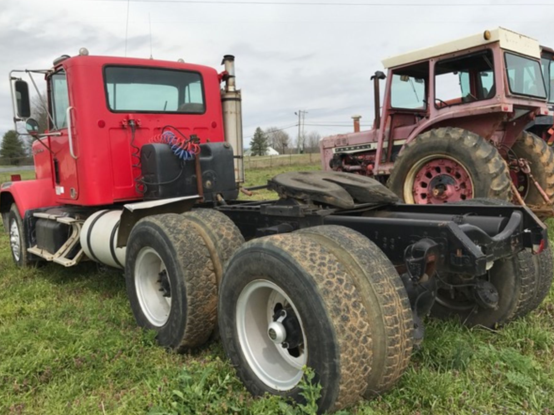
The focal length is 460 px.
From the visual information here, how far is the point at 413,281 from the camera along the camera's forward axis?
230 centimetres

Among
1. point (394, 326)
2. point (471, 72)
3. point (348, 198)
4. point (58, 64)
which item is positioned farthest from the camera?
point (471, 72)

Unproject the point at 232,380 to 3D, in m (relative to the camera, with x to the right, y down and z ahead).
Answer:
(-0.25, 0.97, 2.55)

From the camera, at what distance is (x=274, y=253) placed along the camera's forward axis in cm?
227

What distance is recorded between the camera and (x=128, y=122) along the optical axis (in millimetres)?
4607

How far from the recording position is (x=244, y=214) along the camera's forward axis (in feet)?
11.4

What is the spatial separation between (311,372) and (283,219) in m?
1.20

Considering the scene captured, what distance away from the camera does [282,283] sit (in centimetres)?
223

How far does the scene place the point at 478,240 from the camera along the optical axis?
2.35m

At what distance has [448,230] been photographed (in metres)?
2.24

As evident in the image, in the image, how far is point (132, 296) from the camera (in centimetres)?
362

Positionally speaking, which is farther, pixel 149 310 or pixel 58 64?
pixel 58 64

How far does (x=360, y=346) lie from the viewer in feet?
6.62

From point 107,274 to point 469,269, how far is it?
4384mm

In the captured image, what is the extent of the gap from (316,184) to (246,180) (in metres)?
16.6

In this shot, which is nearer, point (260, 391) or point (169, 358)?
point (260, 391)

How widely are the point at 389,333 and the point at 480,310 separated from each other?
4.68 ft

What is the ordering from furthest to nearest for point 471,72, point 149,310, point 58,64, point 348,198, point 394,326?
point 471,72, point 58,64, point 149,310, point 348,198, point 394,326

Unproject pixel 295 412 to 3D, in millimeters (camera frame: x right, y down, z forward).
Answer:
(87, 956, 2116)

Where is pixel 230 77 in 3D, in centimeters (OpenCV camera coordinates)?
(-54, -152, 535)

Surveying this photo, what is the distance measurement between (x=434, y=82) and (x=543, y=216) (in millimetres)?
2260

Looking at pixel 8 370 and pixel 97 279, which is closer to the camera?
pixel 8 370

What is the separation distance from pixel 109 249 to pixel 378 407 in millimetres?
2895
